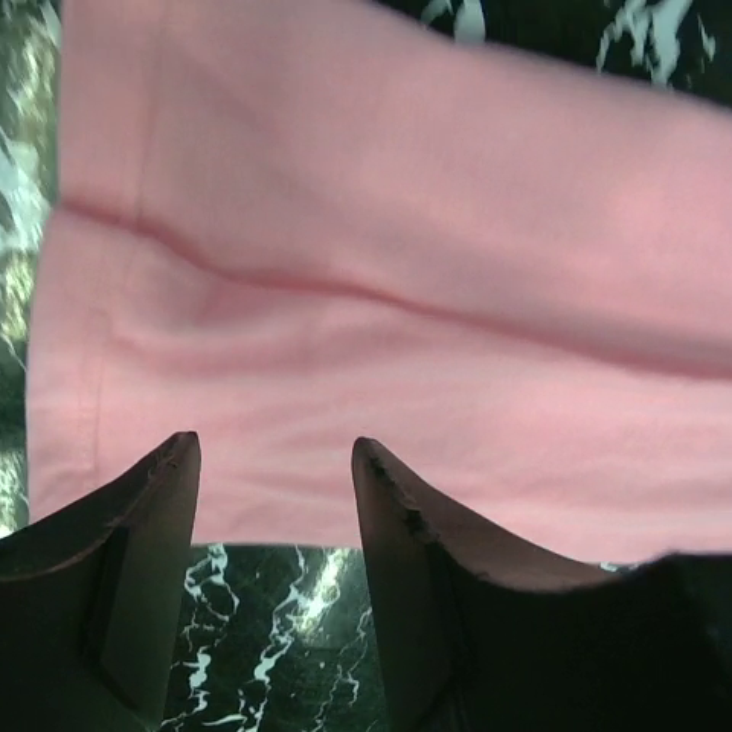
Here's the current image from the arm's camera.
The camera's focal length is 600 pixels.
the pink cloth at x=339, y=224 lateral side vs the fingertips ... right
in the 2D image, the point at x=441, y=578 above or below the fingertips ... below
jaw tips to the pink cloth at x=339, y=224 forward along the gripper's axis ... 0.070 metres
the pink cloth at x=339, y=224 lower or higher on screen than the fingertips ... higher
